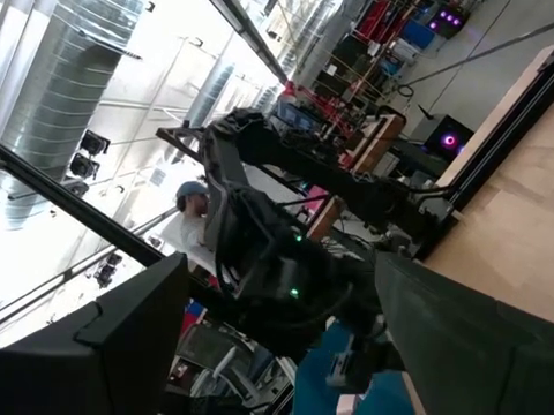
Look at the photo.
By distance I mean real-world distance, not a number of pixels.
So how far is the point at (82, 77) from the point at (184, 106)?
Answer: 2.44 m.
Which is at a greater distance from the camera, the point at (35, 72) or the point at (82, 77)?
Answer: The point at (82, 77).
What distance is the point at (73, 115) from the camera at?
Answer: 2.62 m.
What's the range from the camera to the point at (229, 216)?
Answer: 0.38 m.
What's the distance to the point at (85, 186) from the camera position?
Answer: 3.40 m.
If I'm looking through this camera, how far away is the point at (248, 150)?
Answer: 0.60 m.
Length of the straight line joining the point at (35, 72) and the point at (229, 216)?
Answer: 2.43 m.
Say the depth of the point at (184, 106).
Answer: 4.93 m.
